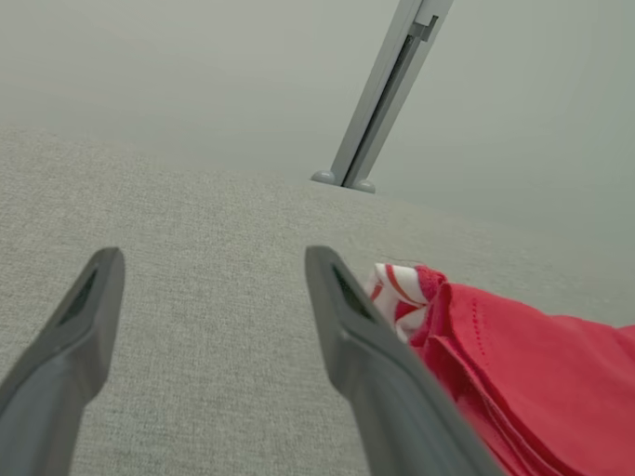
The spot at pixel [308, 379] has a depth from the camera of 22cm.
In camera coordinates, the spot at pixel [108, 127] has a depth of 66cm.
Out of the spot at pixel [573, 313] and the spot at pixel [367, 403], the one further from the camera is the spot at pixel [573, 313].
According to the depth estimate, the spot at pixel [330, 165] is 77cm from the camera.
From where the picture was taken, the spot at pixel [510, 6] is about 67cm away.
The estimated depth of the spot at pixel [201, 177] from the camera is 36cm.
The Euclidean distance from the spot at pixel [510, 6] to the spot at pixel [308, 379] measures 65cm.
